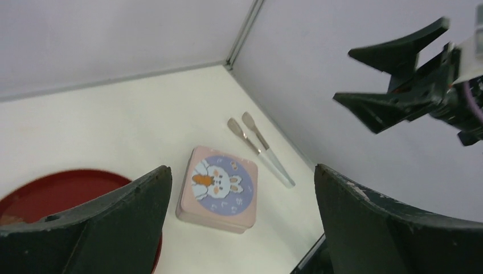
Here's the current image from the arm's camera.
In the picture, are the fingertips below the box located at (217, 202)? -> no
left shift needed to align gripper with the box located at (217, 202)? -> yes
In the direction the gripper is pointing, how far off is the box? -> 0.167 meters
